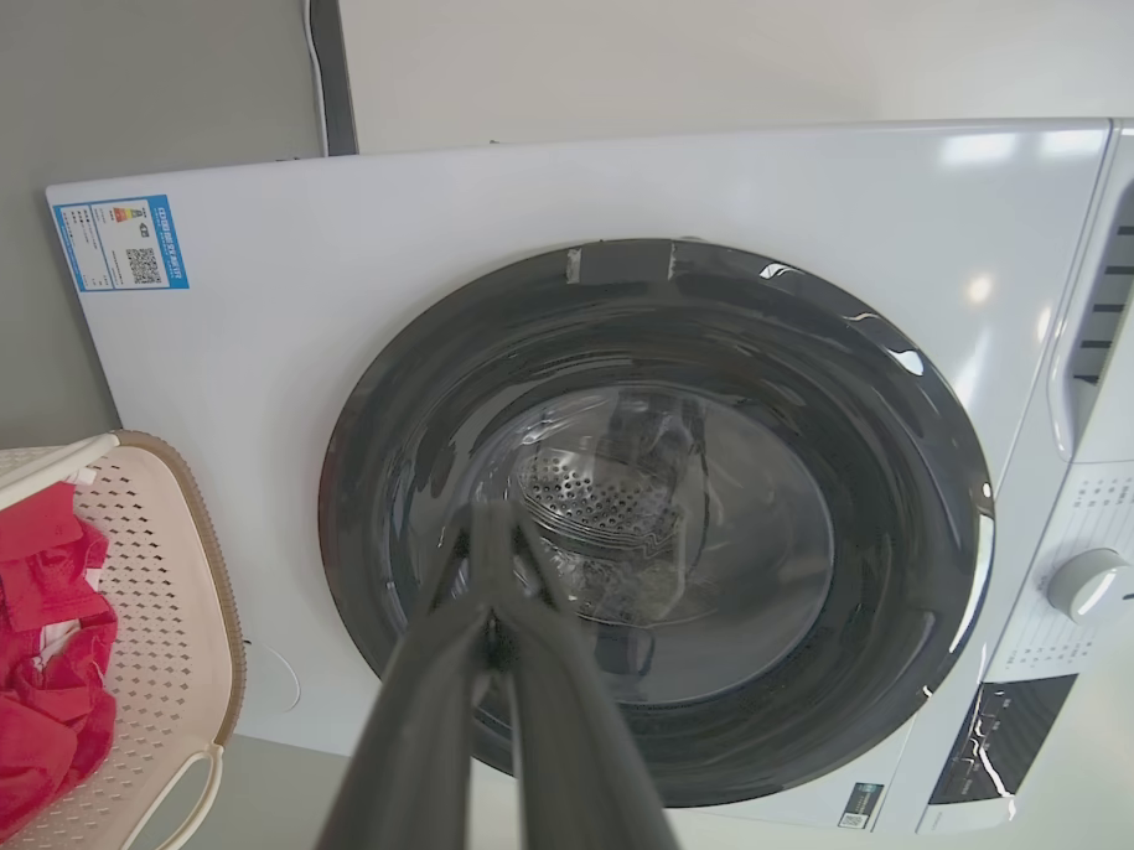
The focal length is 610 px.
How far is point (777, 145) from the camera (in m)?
0.35
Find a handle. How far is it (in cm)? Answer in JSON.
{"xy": [198, 815], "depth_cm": 45.5}
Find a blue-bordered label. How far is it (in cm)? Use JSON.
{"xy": [117, 233], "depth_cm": 44.7}
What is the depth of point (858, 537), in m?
0.42
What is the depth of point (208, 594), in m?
0.51
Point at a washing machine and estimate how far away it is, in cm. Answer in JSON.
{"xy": [822, 357], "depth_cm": 36.4}
